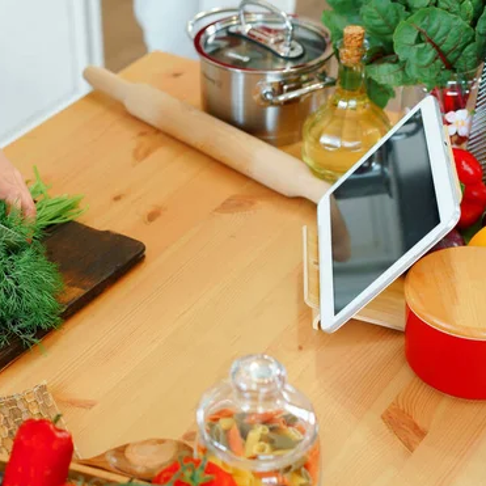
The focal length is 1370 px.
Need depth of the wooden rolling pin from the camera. around 1.69 meters
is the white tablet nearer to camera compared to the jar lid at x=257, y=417 no
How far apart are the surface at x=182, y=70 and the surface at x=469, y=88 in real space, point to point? around 0.52 meters
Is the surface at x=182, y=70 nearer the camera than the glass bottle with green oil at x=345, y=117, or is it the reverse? the glass bottle with green oil at x=345, y=117
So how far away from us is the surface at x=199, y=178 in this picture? around 1.68 meters
